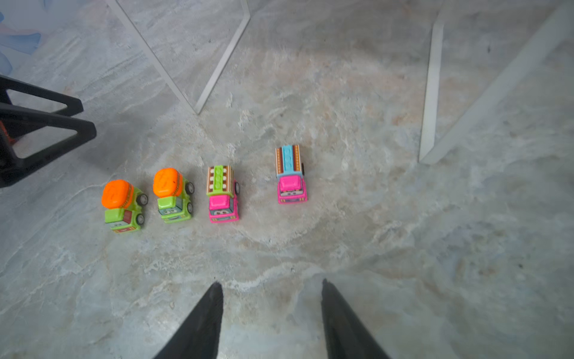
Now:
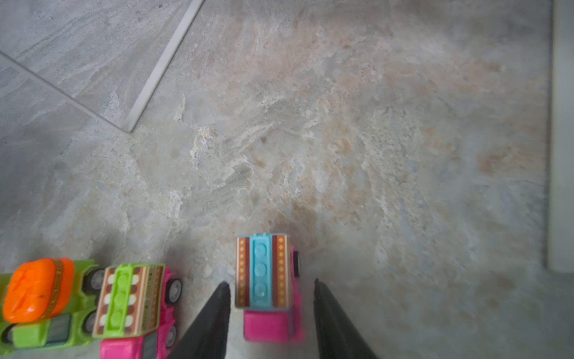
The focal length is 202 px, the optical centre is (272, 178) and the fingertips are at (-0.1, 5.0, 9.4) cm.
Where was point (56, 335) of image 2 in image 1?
[178, 205]
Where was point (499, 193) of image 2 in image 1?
[400, 133]
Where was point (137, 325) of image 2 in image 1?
[228, 188]
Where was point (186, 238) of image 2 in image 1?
[239, 166]
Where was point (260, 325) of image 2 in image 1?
[288, 180]
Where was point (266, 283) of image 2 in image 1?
[290, 163]
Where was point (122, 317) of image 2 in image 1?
[220, 184]
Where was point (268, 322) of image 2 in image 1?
[292, 179]
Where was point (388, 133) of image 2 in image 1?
[348, 109]
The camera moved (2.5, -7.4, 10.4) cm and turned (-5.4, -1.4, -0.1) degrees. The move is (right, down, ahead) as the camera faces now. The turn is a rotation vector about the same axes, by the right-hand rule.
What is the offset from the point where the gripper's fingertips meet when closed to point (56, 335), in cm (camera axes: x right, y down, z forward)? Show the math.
Same point in image 1: (178, 205)
Lens distortion: small
With the camera's turn undone = (178, 205) rotated by (5.4, 1.4, 0.1) degrees = (185, 185)
Parallax in y = 185 − 335 = -150 px
Pixels from centre = 185 − 178 = 7 px
Depth = (focal length × move down − pixels from centre × move ahead) ÷ parallax = (202 × (-7.4) − 7 × 10.4) ÷ (-150) = (-1494.8 − 72.8) ÷ (-150) = -1567.6 ÷ (-150) = 10.5 cm
Right of the camera ≈ -11.3 cm
Down from the camera ≈ 7.7 cm
From the fingertips = (right, down, depth) − fingertips = (-11.3, 7.7, 10.5) − (-0.1, 5.0, 9.4) = (-11.2, 2.7, 1.1) cm
Is that point where the fingertips would close? no
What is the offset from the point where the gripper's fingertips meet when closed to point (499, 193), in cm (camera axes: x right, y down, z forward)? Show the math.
Same point in image 1: (400, 133)
Lens distortion: small
With the camera's turn undone = (400, 133) rotated by (5.4, 1.4, 0.1) degrees = (411, 112)
Parallax in x = 411 − 499 = -88 px
Pixels from centre = 411 − 272 = 139 px
Depth = (focal length × move right − pixels from centre × move ahead) ÷ parallax = (202 × 2.5 − 139 × 10.4) ÷ (-88) = (505 − 1445.6) ÷ (-88) = -940.6 ÷ (-88) = 10.7 cm
Right of the camera = (x − centre x) × depth ÷ focal length = (499 − 272) × 10.7 ÷ 202 = 12.0 cm
Down from the camera = (y − centre y) × depth ÷ focal length = (193 − 178) × 10.7 ÷ 202 = 0.8 cm
From the fingertips = (right, down, depth) − fingertips = (12.0, 0.8, 10.7) − (-0.1, 5.0, 9.4) = (12.1, -4.2, 1.3) cm
Is that point where the fingertips would close? no
